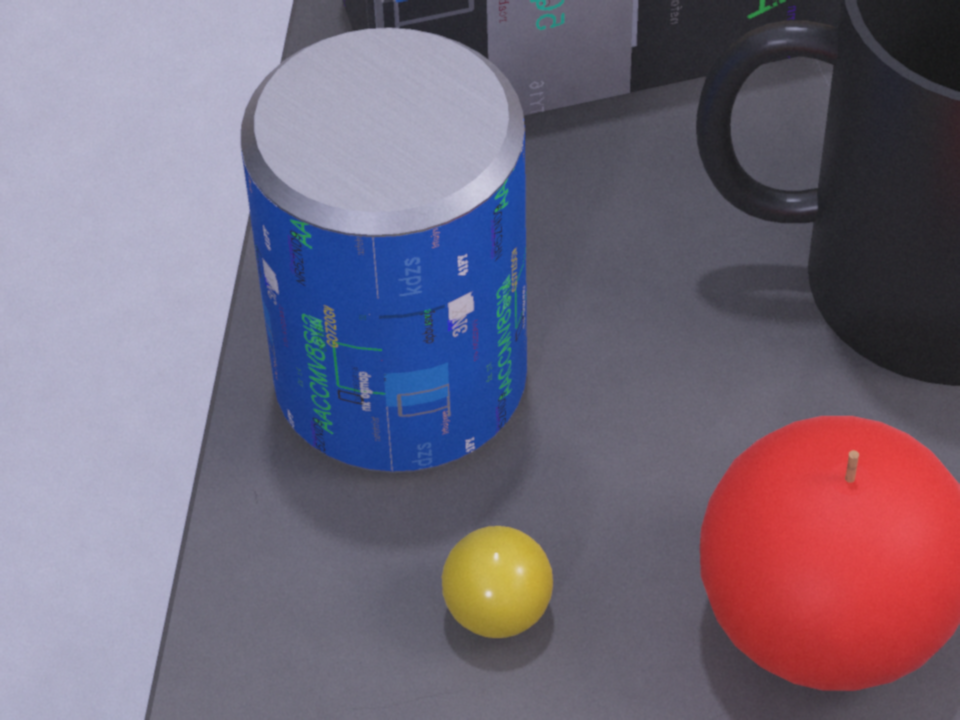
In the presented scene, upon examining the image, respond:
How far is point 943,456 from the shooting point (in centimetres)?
70.3

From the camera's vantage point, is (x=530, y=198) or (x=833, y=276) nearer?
(x=833, y=276)

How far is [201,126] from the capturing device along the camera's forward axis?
2.06 m

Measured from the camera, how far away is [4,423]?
73.49 inches

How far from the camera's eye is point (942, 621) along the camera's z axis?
622mm

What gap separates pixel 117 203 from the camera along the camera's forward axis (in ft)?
6.58

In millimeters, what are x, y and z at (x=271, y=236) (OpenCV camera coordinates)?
(-54, -32, 640)

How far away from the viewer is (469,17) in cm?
75.0

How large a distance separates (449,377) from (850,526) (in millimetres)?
122

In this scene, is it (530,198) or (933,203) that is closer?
(933,203)

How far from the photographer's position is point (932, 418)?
0.71 m

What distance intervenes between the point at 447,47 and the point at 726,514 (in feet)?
0.47

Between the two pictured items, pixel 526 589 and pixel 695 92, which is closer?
pixel 526 589

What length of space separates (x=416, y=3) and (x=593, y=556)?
0.583 ft

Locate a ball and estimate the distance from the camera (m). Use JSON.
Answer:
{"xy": [497, 582], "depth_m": 0.647}

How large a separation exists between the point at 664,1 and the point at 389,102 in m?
0.16

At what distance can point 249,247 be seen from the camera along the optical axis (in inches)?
29.84

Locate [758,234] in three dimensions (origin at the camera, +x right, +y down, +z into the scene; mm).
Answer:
(85, -39, 757)
